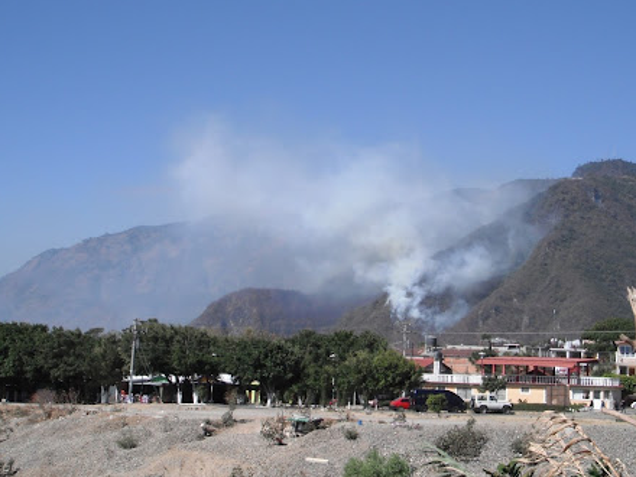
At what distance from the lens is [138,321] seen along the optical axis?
67.4 meters

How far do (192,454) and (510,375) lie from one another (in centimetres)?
3899

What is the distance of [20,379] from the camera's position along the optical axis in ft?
217

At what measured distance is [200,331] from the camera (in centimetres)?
7627

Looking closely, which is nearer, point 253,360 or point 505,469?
point 505,469

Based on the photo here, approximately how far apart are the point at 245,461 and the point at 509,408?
24.9 m

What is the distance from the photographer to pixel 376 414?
161ft

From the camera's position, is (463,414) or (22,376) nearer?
(463,414)

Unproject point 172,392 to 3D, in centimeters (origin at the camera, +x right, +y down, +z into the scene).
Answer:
(-1277, 1355, 7697)

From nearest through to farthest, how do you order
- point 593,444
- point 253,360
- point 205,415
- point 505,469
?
point 593,444 → point 505,469 → point 205,415 → point 253,360

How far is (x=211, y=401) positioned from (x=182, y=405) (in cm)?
1396

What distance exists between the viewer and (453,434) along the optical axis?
35046mm

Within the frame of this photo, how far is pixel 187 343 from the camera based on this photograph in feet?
232

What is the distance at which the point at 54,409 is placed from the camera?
165 ft

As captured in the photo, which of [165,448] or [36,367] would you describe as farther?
[36,367]

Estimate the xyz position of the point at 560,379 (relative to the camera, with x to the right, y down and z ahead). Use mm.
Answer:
(18082, 10526, 63943)

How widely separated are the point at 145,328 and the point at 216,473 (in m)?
41.5

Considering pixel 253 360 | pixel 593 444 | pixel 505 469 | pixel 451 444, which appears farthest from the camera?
pixel 253 360

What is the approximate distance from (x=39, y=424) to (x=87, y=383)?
21159 millimetres

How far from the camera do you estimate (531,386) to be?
63.9m

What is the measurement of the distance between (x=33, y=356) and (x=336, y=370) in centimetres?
2237

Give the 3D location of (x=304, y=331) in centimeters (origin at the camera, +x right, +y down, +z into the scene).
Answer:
(-121, 841, 7810)

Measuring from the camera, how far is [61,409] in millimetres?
50374
